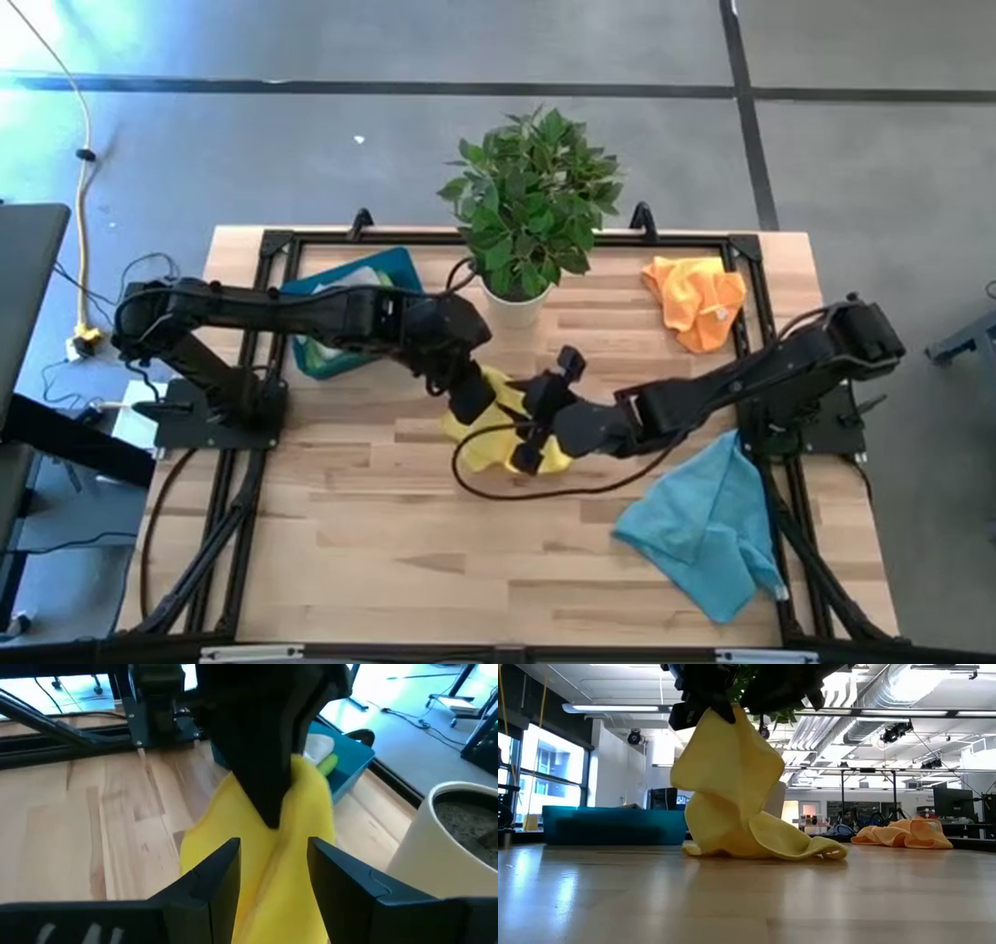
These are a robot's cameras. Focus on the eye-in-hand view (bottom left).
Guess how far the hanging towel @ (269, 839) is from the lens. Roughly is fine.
14 centimetres or so.
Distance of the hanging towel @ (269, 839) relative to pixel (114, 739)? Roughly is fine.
About 45 centimetres, straight-line.
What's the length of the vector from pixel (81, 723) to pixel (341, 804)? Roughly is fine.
Around 56 centimetres.
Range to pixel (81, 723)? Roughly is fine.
Looks like 54 centimetres.
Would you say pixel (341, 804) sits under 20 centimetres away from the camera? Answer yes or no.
no
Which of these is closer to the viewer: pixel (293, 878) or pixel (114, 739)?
pixel (293, 878)
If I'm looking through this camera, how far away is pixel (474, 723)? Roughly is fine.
278 centimetres from the camera.
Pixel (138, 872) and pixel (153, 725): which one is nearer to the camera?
Pixel (138, 872) sits closer.
